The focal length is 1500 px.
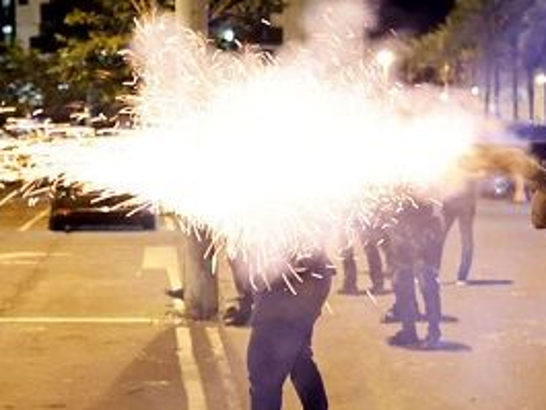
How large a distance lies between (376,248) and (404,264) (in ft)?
11.7

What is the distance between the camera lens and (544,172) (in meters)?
6.25

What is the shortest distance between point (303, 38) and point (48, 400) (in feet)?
207

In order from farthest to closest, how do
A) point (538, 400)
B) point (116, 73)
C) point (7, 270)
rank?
point (116, 73) > point (7, 270) > point (538, 400)

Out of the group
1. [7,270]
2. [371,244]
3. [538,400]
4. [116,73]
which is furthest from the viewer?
[116,73]

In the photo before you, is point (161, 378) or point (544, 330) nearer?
point (161, 378)

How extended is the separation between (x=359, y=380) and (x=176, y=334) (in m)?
2.86

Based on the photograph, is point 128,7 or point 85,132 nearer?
point 85,132

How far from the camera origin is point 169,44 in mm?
13394

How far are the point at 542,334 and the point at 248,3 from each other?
22.2 m

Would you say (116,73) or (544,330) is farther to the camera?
(116,73)

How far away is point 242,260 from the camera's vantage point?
9071 mm

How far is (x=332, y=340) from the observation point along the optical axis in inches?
505

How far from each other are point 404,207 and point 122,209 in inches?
561

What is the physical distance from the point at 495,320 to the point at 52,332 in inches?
161

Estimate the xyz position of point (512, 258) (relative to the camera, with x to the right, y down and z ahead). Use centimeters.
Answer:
(316, 71, 1988)

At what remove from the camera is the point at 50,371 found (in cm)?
1142

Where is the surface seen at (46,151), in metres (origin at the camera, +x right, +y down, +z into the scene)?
(-3.22, -0.76, 21.39)

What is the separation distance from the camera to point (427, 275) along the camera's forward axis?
12457mm

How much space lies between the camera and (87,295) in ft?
53.5

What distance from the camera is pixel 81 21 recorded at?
34.7m

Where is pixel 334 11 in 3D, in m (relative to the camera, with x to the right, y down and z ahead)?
(2.95, -9.23, 72.12)

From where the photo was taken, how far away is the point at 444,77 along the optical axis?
12246 mm
